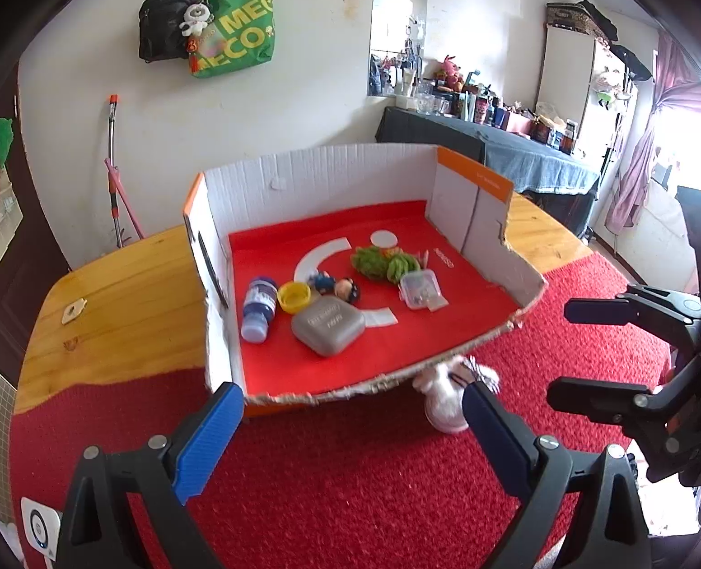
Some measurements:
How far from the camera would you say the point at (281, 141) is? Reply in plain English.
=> The distance between the lens and the point at (281, 141) is 1169 millimetres.
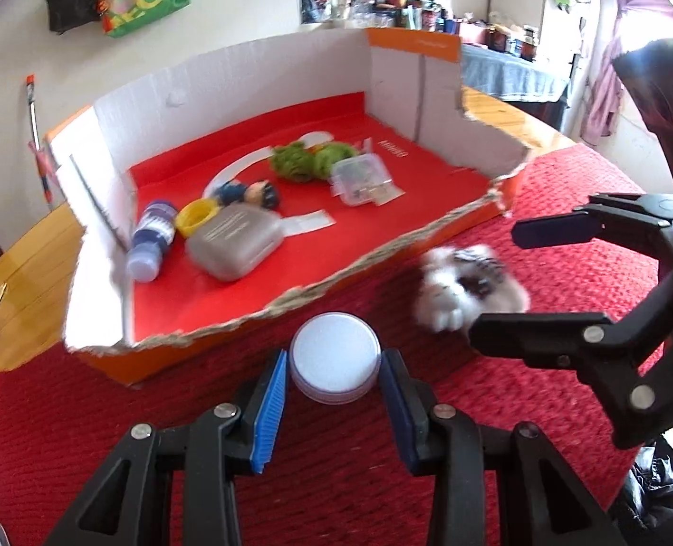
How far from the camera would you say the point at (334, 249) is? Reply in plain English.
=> The distance between the lens and the point at (334, 249) is 163 millimetres.
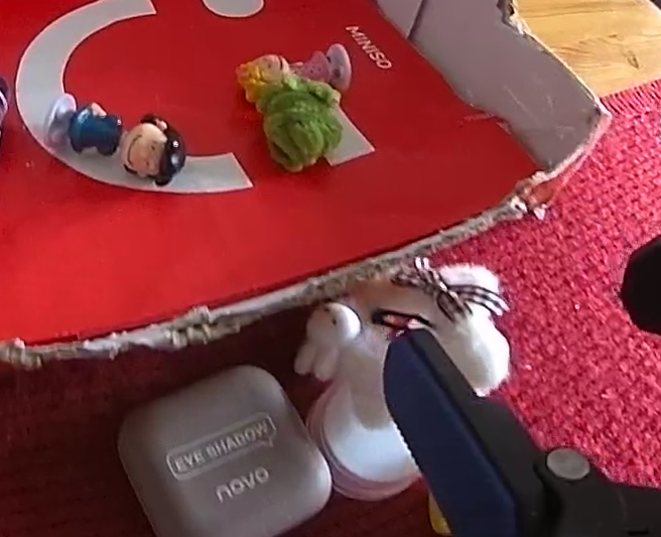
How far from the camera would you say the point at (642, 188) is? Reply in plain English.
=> The distance between the lens and the point at (642, 188) is 295 millimetres.
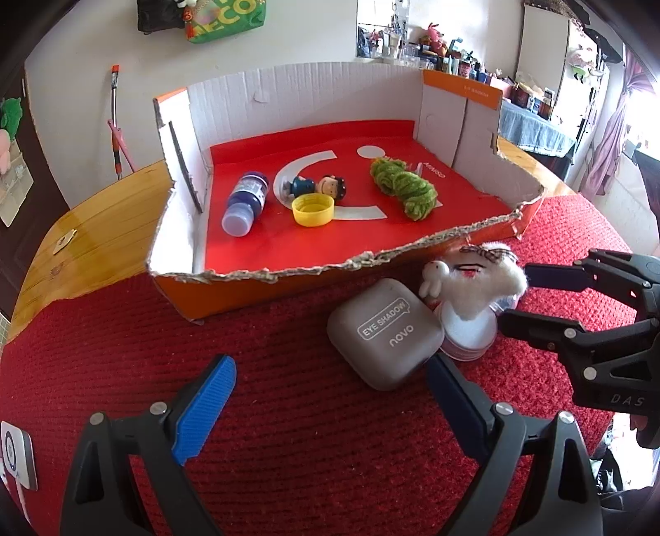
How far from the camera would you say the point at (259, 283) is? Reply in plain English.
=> The distance between the lens and the point at (259, 283) is 109 millimetres.
